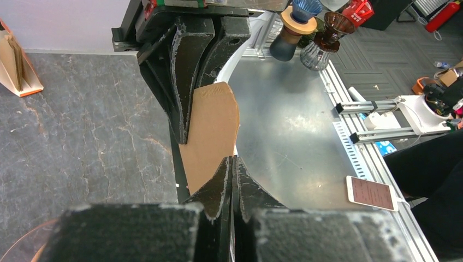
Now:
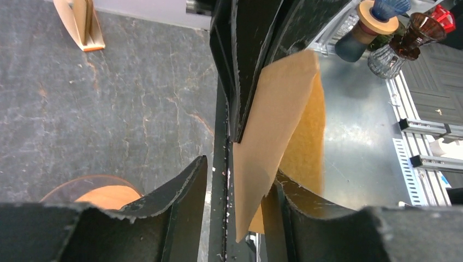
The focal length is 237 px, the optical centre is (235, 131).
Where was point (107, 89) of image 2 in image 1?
[54, 131]
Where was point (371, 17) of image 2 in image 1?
[293, 21]
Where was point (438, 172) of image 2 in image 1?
[374, 143]
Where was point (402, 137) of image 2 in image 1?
[340, 120]
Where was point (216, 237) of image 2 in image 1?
hidden
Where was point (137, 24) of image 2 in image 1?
[74, 60]
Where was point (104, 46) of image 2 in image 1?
[42, 87]
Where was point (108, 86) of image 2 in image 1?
[55, 127]
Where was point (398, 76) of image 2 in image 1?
[328, 66]
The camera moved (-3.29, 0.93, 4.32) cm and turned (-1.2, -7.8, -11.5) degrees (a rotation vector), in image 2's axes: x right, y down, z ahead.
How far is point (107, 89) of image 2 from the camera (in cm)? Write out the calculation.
Same point in image 1: (54, 131)
Lens distortion: small
Corrected for the turn = (54, 131) rotated by (1.2, 7.8, 11.5) degrees = (104, 96)
Shift in y = 96 − 89 = 7 px, too small to triangulate
Depth ≈ 52.6 cm
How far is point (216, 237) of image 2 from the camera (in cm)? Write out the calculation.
Same point in image 1: hidden, so can't triangulate
Depth ≈ 45.2 cm
